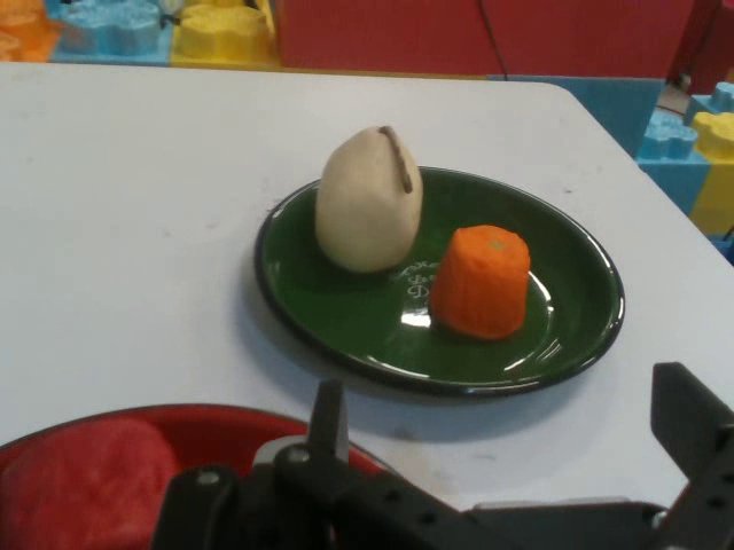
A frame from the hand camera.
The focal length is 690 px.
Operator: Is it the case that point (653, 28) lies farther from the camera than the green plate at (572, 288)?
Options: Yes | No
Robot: Yes
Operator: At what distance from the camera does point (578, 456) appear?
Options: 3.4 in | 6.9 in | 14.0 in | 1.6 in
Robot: 14.0 in
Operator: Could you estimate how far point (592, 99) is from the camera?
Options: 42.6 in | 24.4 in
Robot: 42.6 in
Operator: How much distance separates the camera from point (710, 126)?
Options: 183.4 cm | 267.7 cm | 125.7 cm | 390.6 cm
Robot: 125.7 cm
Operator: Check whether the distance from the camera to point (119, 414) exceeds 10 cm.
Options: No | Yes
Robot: Yes
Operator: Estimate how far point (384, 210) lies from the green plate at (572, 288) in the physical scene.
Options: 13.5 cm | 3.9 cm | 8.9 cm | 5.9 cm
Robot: 13.5 cm
